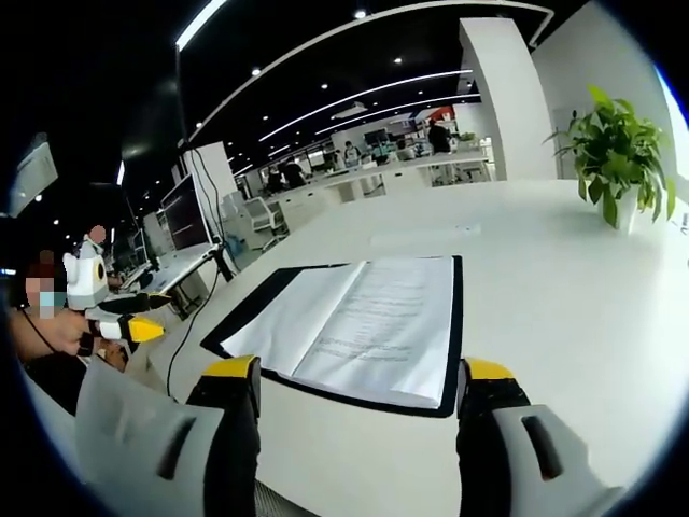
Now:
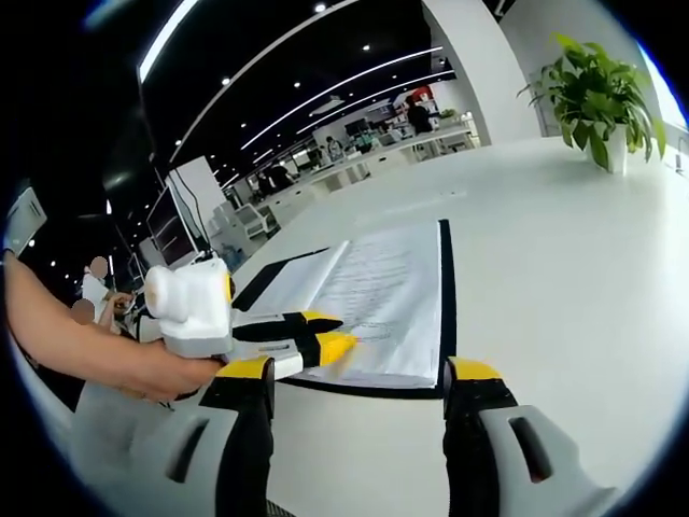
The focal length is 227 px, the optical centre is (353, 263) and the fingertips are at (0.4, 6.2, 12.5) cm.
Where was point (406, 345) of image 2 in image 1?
[417, 370]
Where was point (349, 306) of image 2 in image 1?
[365, 325]
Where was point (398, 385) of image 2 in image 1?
[408, 402]
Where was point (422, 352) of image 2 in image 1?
[431, 378]
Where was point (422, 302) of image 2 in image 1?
[434, 333]
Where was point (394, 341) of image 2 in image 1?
[406, 365]
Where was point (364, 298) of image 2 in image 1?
[380, 320]
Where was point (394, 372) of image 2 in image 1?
[407, 392]
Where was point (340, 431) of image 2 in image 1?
[354, 438]
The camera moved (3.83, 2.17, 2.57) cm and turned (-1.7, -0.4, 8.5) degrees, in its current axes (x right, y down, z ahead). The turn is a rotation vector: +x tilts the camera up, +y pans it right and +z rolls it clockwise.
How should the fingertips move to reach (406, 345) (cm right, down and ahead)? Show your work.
Same point in image 1: (417, 370)
Lens distortion: too large to triangulate
Depth by eye ≈ 19.1 cm
Right of the camera ≈ 4.7 cm
Down from the camera ≈ 7.4 cm
Offset = (right, down, depth) - fingertips = (4.7, 7.4, 19.1) - (0.4, 6.2, 12.5) = (4.3, 1.2, 6.6) cm
If I closed now, would that point be between the fingertips? no
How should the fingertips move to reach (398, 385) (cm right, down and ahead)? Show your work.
Same point in image 1: (408, 402)
Lens distortion: too large to triangulate
Depth by eye ≈ 17.0 cm
Right of the camera ≈ 3.8 cm
Down from the camera ≈ 10.3 cm
Offset = (right, down, depth) - fingertips = (3.8, 10.3, 17.0) - (0.4, 6.2, 12.5) = (3.4, 4.1, 4.5) cm
If I closed now, would that point be between the fingertips? no
